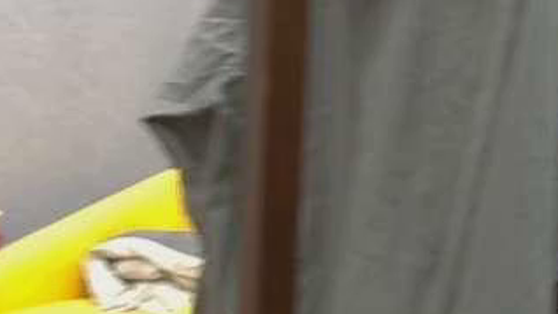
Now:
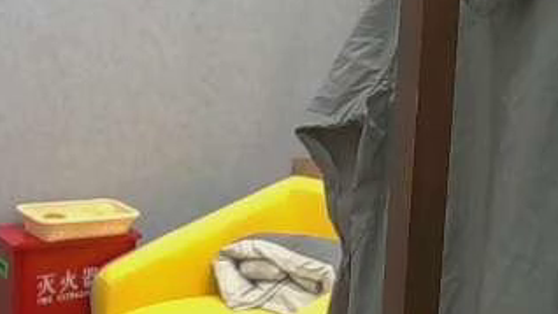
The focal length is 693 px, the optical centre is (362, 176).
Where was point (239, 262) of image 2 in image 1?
[113, 262]
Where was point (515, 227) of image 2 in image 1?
[369, 224]
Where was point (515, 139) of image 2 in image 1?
[368, 129]
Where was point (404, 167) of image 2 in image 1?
[251, 161]
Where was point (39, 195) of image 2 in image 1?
out of view
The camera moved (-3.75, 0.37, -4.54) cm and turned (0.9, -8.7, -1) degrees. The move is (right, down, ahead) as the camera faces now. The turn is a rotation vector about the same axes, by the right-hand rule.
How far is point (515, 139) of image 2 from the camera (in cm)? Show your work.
In image 1: (368, 129)
Lens distortion: small
Corrected for the turn = (368, 129) rotated by (-0.9, 8.7, 1) degrees = (475, 140)
Parallax in x = 475 - 515 = -40 px
Pixels from centre = 475 - 362 = 113 px
Depth = (focal length * move right - pixels from centre * move ahead) / parallax = (693 * (-3.75) - 113 * (-4.54)) / (-40) = (-2598.75 - (-513.02)) / (-40) = -2085.73 / (-40) = 52.1 cm
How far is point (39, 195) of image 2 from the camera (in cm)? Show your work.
In image 1: out of view, so can't triangulate
Depth by eye ~ 199.1 cm
